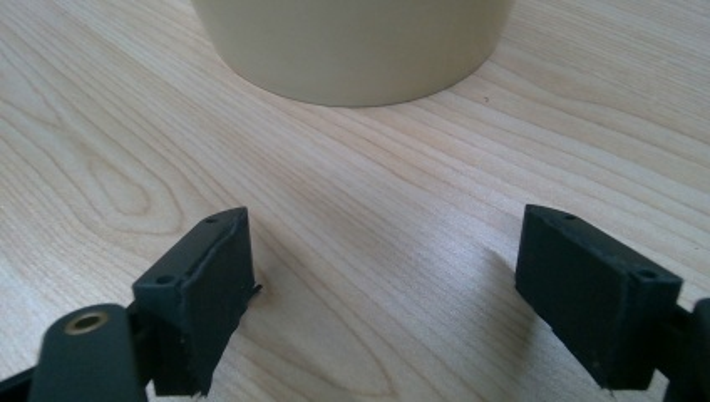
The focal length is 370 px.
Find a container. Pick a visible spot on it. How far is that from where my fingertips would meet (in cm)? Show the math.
Where the fingertips would meet: at (383, 222), depth: about 11.2 cm
Container: at (352, 42), depth: about 11.1 cm
Ahead = object depth - fingertip depth = 11.1 - 11.2 = -0.1 cm
Right of the fingertips: about -0.9 cm
Down from the fingertips: about -5.5 cm
Total distance = sqrt(ahead^2 + right^2 + down^2) = sqrt((-0.1)^2 + (-0.9)^2 + (-5.5)^2) = 5.6 cm
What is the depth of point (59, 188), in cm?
11.8
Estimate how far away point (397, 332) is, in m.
0.097
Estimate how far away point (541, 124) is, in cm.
13.2
